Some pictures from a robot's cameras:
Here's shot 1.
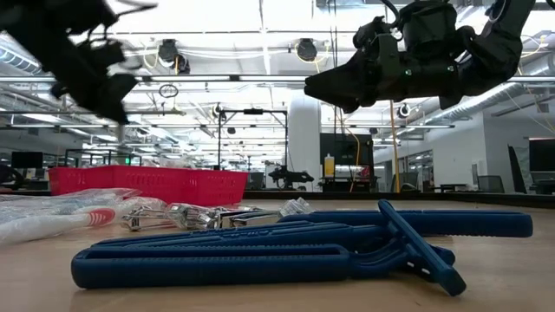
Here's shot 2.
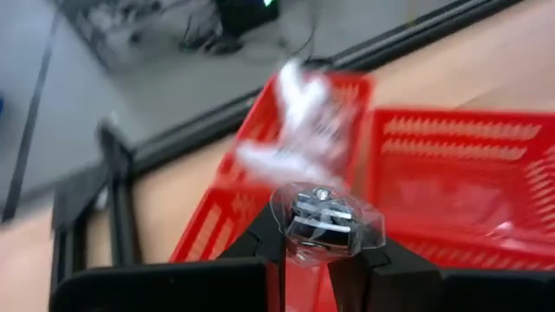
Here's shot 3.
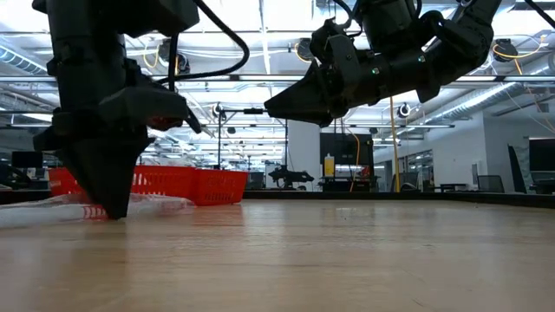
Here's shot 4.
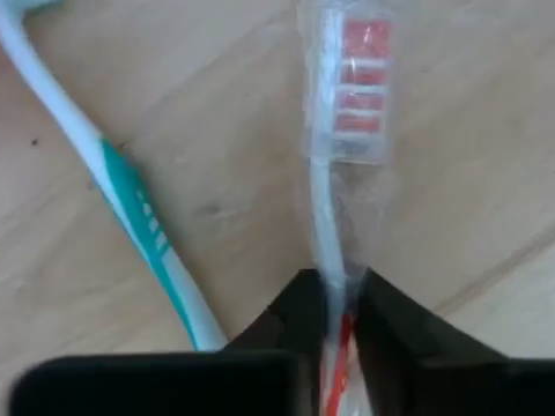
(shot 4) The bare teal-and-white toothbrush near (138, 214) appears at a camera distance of 95 mm.
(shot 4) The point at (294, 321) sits 70 mm from the camera.
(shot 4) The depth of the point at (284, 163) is 99 mm.
